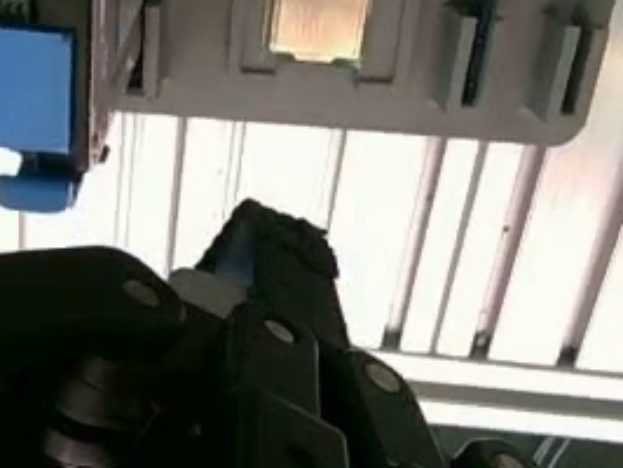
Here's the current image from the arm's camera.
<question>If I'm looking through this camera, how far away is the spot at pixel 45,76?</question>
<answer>I'd estimate 195 millimetres.</answer>
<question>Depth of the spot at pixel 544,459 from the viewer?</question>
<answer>I'd say 1509 millimetres.</answer>
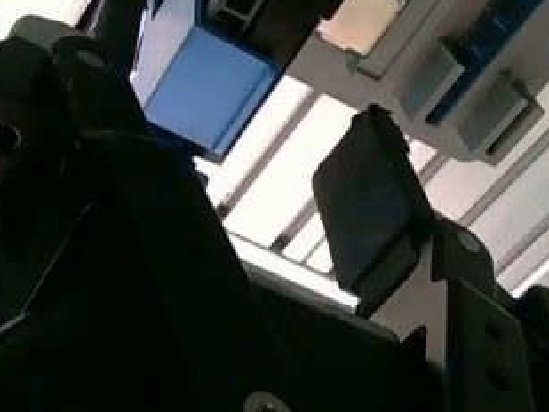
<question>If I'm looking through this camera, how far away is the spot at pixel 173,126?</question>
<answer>I'd estimate 162 millimetres.</answer>
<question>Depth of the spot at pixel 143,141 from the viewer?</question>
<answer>I'd say 95 millimetres.</answer>
